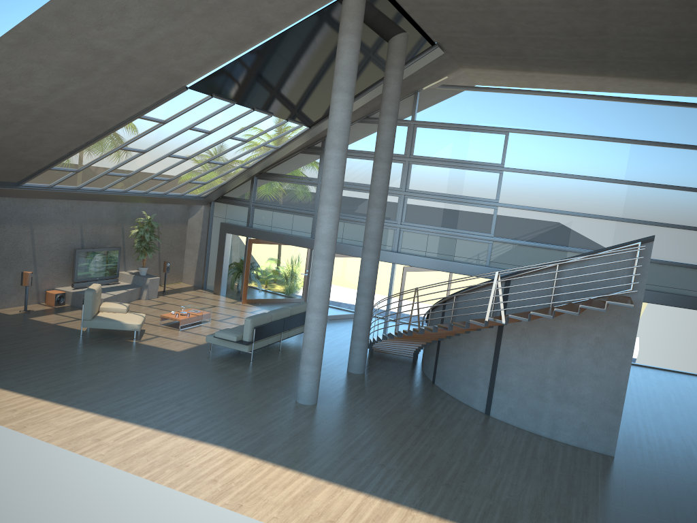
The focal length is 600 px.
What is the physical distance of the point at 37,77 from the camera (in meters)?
9.05

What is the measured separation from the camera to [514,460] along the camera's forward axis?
919cm

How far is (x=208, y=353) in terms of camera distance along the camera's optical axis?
12.7 meters

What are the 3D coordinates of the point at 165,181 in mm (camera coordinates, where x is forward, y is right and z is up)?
(15899, -4832, 2107)

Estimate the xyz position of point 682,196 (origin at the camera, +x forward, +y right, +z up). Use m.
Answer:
(14.24, 7.88, 1.53)

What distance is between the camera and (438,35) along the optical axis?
12.4 meters

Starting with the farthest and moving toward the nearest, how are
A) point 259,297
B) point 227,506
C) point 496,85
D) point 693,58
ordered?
point 259,297 → point 496,85 → point 693,58 → point 227,506

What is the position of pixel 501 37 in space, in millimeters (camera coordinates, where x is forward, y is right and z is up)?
(12030, 3059, 4456)

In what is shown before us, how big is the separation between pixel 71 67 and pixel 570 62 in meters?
10.1

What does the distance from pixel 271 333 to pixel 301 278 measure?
6.31 m

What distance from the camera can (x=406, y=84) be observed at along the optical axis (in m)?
15.0

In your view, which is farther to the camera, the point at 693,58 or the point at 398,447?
the point at 693,58

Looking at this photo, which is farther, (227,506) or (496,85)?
(496,85)

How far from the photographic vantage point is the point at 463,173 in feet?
50.9

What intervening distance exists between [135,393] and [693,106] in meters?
13.5

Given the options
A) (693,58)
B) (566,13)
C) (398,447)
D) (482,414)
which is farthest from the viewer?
(693,58)

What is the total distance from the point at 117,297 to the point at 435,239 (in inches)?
332

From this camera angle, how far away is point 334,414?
10.2 meters

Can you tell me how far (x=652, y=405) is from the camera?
12939 mm

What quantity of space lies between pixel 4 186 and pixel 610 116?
13632 mm

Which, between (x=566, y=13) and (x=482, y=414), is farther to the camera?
(x=482, y=414)

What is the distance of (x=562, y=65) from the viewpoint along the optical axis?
13.6 metres

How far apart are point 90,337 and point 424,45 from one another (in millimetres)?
9417
